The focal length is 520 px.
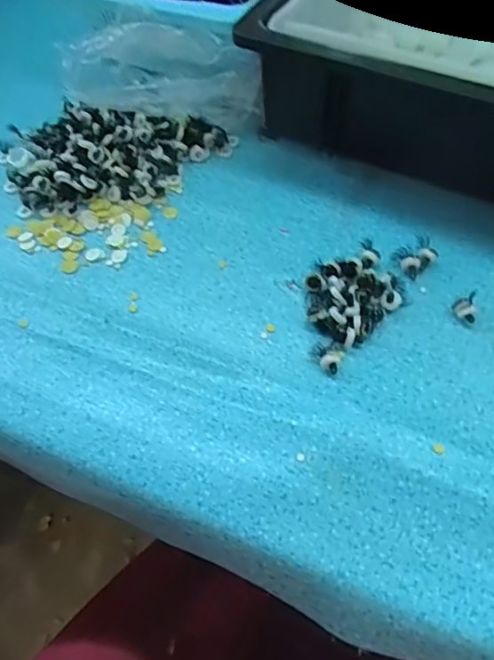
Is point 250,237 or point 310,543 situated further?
point 250,237

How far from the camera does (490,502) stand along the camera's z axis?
0.27m

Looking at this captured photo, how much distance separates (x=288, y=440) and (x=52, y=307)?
0.593ft

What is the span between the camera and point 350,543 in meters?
0.27

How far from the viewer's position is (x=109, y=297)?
13.99 inches

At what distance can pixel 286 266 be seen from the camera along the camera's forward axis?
0.37 m

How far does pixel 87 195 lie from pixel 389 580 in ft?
1.09

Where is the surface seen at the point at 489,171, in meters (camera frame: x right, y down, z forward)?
(0.182, -0.120, 0.395)

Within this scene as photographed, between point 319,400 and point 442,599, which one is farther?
point 319,400

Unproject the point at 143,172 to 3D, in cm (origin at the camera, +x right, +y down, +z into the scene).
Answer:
(-8.1, -12.3, 40.8)

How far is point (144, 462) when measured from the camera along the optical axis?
0.955ft

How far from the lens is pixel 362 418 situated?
11.64 inches

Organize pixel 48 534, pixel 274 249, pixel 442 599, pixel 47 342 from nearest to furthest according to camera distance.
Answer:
pixel 442 599 → pixel 47 342 → pixel 274 249 → pixel 48 534

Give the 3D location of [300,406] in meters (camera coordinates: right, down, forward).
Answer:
(0.031, 0.045, 0.304)

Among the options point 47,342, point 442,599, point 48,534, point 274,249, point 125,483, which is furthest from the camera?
point 48,534

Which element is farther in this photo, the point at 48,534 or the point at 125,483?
the point at 48,534

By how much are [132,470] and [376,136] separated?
30.0cm

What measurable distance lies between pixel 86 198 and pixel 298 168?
16.9 centimetres

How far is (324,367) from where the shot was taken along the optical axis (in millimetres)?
315

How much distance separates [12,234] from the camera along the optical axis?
39.1 cm

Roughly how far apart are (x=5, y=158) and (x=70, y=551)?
813 mm

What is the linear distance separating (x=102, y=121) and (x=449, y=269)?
0.29 m

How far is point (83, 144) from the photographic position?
1.355ft
